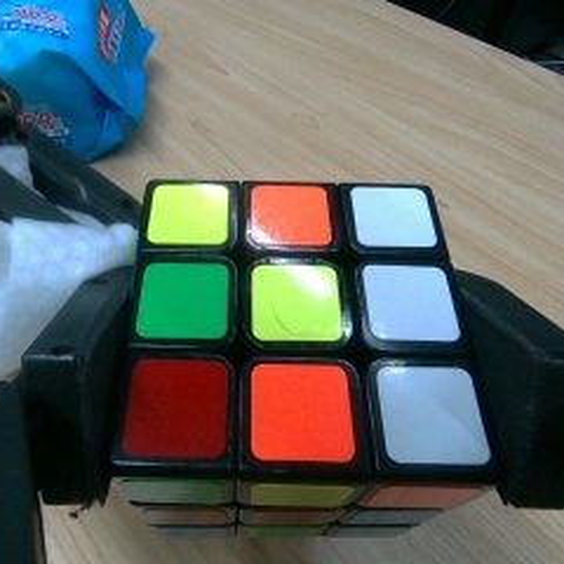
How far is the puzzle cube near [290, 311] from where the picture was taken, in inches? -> The puzzle cube near [290, 311] sits about 3.4 inches away.
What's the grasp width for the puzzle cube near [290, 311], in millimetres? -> The puzzle cube near [290, 311]: about 56 millimetres.
